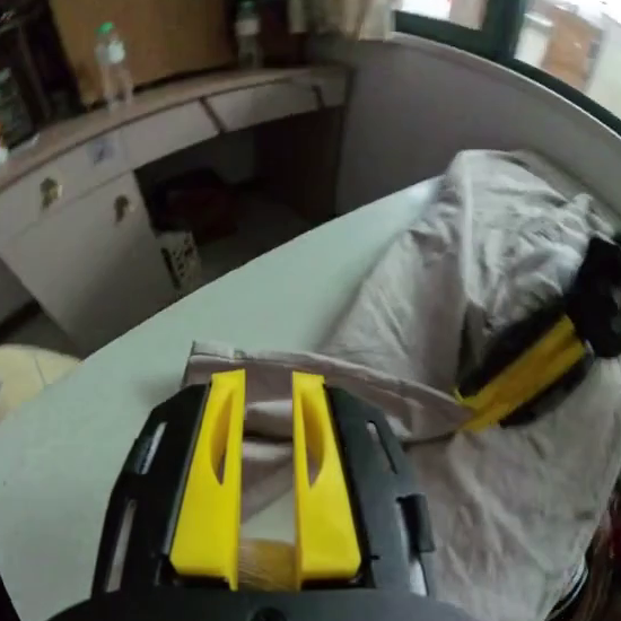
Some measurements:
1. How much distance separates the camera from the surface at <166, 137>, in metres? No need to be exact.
0.78 metres
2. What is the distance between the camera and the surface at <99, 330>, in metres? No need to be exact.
0.97 metres
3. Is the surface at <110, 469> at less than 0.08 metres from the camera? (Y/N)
N
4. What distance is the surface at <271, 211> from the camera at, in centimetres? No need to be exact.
173 centimetres
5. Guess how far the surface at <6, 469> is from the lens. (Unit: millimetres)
154 millimetres
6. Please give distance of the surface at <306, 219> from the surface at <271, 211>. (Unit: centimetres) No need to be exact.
20 centimetres
